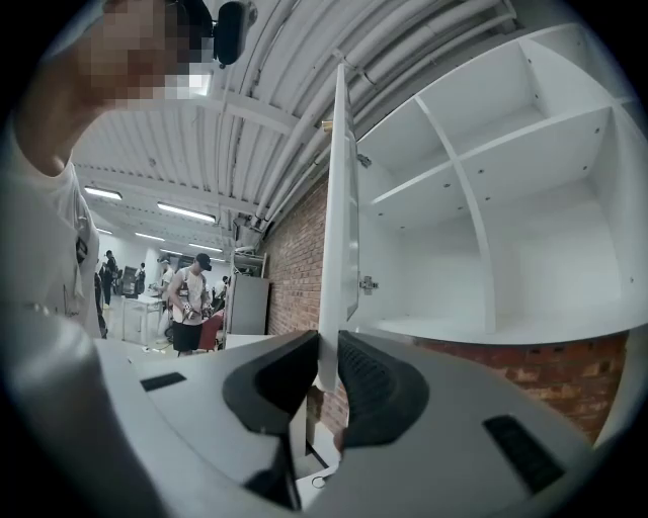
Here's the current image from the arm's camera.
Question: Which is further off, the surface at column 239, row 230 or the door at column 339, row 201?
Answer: The surface at column 239, row 230 is the more distant one.

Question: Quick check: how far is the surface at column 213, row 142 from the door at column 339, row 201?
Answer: Around 226.0 cm, point to point.

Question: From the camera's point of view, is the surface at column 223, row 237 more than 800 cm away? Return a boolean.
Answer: False

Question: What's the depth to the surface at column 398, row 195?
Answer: Maybe 34.6 cm.

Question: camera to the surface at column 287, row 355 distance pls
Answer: Somewhere near 7.3 cm.

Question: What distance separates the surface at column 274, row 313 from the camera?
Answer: Roughly 192.9 cm.

